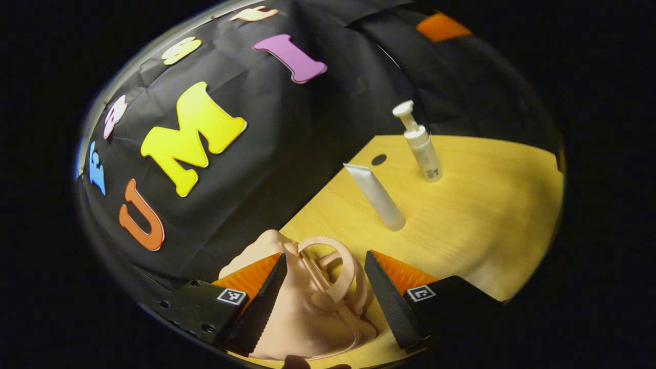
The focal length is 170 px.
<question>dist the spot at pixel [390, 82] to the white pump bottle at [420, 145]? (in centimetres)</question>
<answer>53.3</answer>
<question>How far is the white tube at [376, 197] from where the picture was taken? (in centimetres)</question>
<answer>21.2</answer>
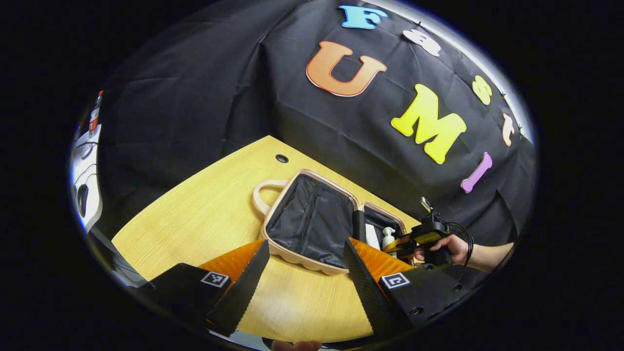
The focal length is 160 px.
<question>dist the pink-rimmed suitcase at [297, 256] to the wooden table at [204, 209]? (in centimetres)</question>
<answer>21.5</answer>
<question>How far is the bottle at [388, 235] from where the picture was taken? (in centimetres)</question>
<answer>45.4</answer>
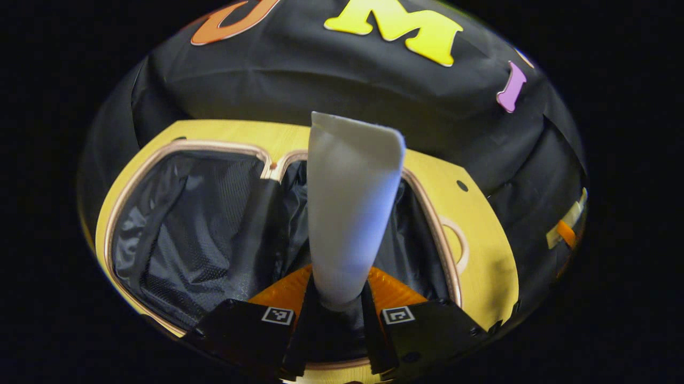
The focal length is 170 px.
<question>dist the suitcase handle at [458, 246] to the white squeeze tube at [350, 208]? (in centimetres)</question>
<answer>34.4</answer>
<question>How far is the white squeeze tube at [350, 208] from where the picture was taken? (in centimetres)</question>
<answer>6.1</answer>
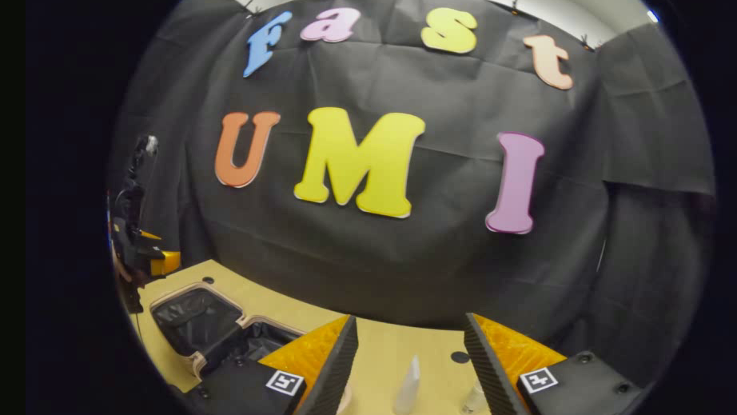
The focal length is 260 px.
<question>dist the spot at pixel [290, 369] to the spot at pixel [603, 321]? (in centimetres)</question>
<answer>105.1</answer>
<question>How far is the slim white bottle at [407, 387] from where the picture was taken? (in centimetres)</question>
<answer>34.5</answer>
